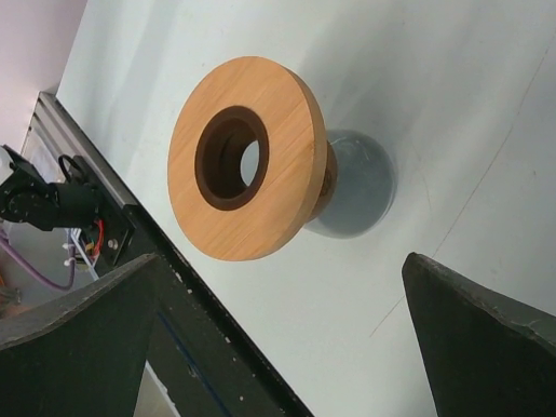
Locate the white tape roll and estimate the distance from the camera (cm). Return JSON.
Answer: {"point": null, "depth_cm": null}
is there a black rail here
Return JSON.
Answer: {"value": true}
